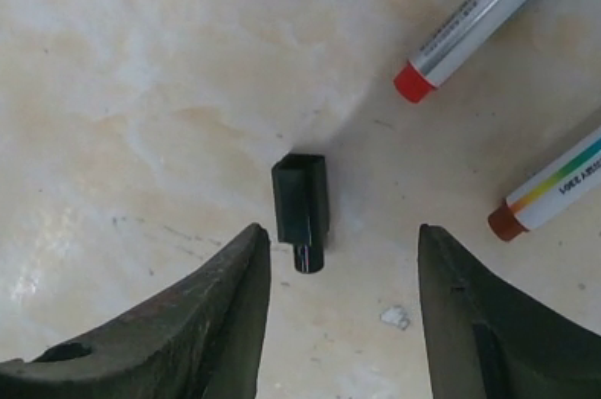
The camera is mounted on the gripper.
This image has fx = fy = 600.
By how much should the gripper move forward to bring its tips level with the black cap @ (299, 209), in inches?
0.5 in
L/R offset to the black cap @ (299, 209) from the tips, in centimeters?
left by 1.3 cm
